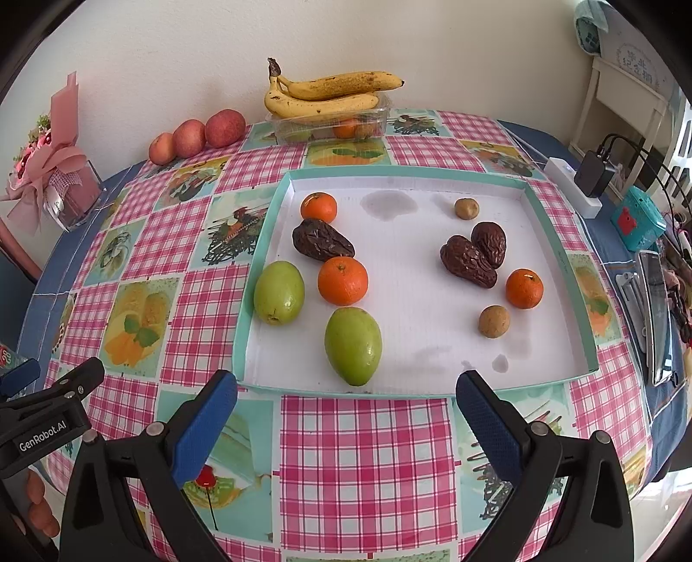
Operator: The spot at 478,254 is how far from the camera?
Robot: 193 mm
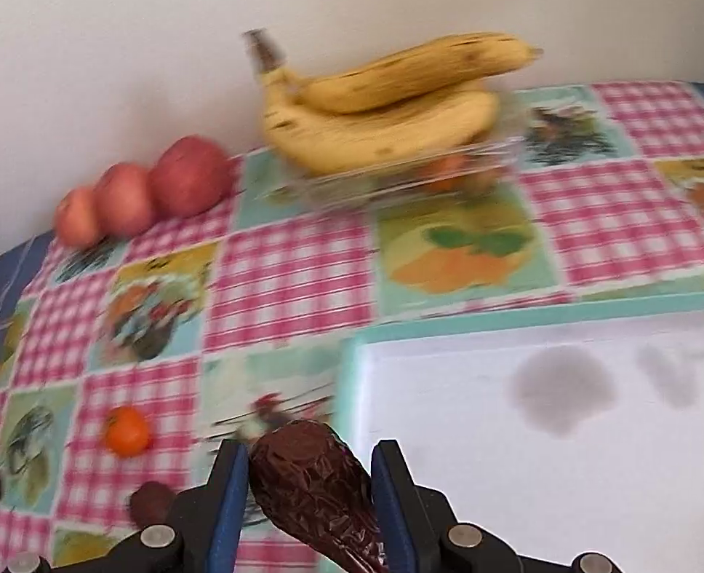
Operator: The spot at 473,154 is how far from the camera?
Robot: 266 mm
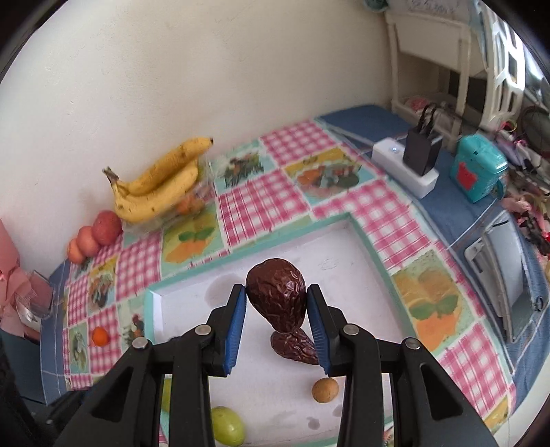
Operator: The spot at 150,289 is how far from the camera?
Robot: 247 mm
